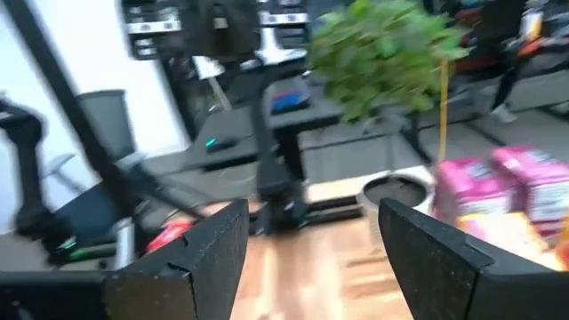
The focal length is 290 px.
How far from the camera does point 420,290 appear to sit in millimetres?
79

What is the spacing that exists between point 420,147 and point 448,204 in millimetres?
2573

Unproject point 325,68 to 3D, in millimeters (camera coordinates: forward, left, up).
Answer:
(439, -54, 141)

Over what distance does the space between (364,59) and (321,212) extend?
431 millimetres

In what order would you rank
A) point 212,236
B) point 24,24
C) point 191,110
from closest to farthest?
point 212,236 → point 24,24 → point 191,110

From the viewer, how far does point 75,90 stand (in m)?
0.573

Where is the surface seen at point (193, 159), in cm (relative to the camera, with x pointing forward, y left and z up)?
(106.5, 35.7, 0.6)

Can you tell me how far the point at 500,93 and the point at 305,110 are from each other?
2672mm

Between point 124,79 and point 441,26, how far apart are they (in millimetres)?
3413

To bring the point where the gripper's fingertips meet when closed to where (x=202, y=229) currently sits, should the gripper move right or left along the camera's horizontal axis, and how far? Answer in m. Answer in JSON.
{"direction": "left", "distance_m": 0.034}

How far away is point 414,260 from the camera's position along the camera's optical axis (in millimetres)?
81

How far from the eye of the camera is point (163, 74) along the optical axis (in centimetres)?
327.5

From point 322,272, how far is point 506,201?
395mm

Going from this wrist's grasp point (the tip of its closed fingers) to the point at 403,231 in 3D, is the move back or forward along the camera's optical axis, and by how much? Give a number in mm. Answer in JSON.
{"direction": "back", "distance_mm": 22}

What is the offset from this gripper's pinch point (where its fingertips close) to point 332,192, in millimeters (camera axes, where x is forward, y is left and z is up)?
(698, -109, -69)

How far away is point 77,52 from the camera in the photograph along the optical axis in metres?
2.774

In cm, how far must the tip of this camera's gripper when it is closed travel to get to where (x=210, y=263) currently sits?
5.1

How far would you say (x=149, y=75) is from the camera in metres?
3.188

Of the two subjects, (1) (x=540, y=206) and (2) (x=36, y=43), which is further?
(2) (x=36, y=43)

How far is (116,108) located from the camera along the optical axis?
1660 mm

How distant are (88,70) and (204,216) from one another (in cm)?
302.1

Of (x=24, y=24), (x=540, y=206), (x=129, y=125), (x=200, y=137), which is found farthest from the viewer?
(x=129, y=125)

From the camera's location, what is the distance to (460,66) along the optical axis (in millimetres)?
2014

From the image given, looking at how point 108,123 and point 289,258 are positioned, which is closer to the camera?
point 289,258

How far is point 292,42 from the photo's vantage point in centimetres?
31.7

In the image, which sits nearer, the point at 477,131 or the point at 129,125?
the point at 129,125

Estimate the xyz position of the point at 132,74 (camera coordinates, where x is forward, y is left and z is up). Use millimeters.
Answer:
(3094, 1696, 937)
